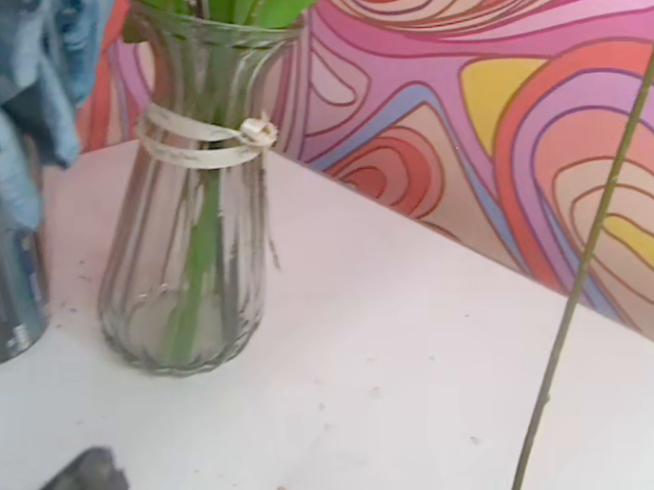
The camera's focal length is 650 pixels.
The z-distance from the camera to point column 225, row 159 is 38 centimeters.
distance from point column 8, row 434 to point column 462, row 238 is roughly 46 centimeters
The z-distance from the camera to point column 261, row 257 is 44 centimeters.
